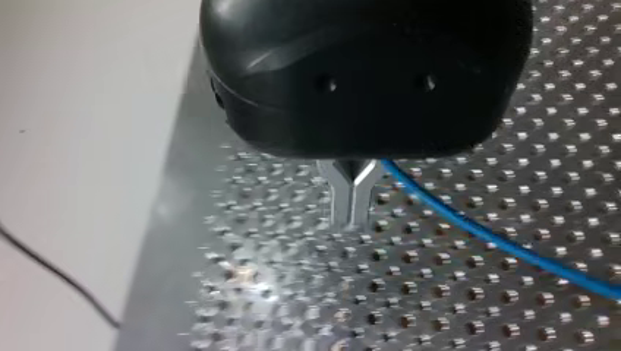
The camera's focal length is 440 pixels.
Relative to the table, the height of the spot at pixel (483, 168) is 0 millimetres.
